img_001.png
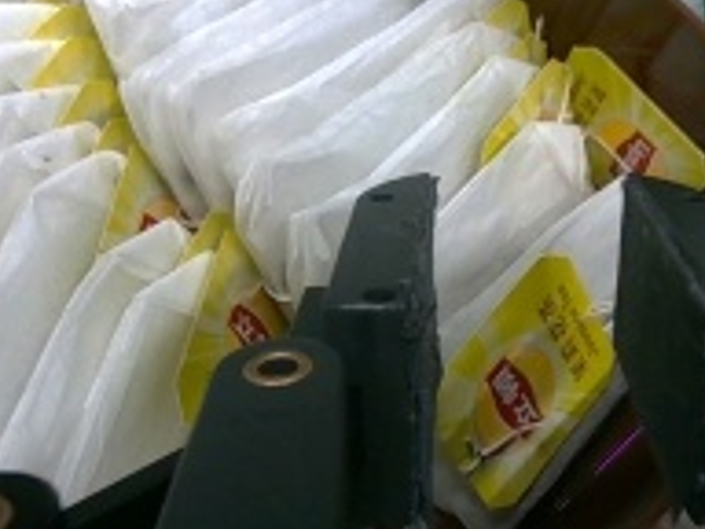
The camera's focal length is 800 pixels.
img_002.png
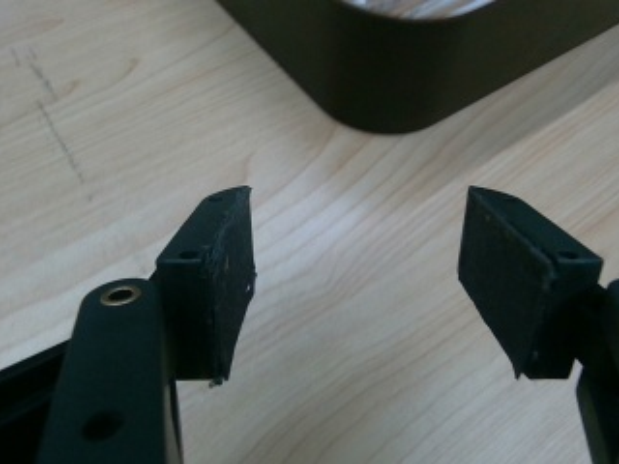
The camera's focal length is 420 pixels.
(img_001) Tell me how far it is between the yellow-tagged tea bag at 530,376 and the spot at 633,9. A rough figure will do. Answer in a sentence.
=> The yellow-tagged tea bag at 530,376 and the spot at 633,9 sit about 58 millimeters from each other.
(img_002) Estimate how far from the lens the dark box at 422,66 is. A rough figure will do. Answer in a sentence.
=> The estimated depth of the dark box at 422,66 from the camera is 174 millimeters.
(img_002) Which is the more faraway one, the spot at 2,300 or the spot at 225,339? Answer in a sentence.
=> Of the spot at 2,300 and the spot at 225,339, the one sitting further away is the spot at 2,300.
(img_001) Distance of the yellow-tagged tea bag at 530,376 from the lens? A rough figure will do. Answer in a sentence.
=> From the look of it, the yellow-tagged tea bag at 530,376 is 110 millimeters from the camera.
